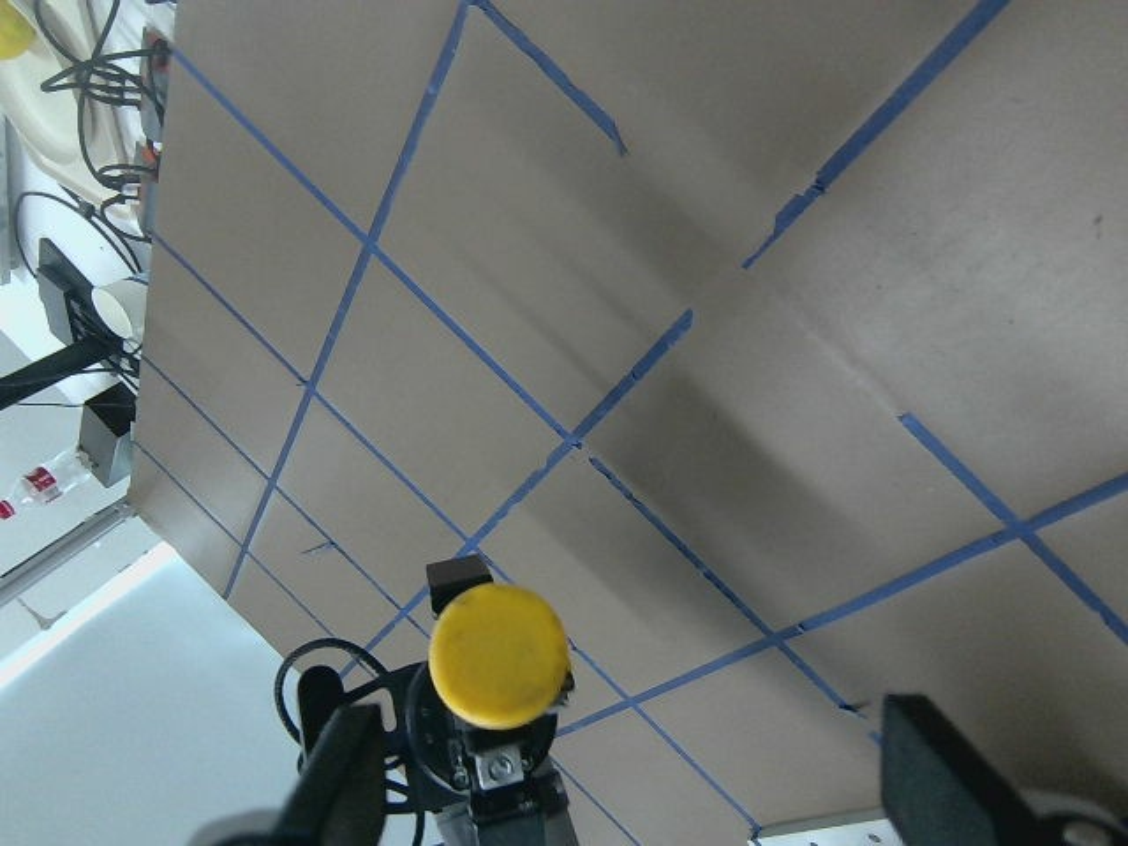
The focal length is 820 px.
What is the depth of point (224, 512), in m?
1.200
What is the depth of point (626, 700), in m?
0.879
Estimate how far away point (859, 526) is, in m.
0.578
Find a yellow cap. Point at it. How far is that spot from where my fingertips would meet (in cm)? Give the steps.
Where the fingertips would meet: at (627, 718), depth ≈ 16.0 cm
Yellow cap: at (499, 644), depth ≈ 33.9 cm
Forward = object depth - fingertip depth = 33.9 - 16.0 = 17.9 cm
Right of the fingertips ≈ -4.0 cm
Down from the fingertips ≈ 3.4 cm
Total distance = sqrt(forward^2 + right^2 + down^2) = sqrt(17.9^2 + (-4.0)^2 + 3.4^2) = 18.7 cm
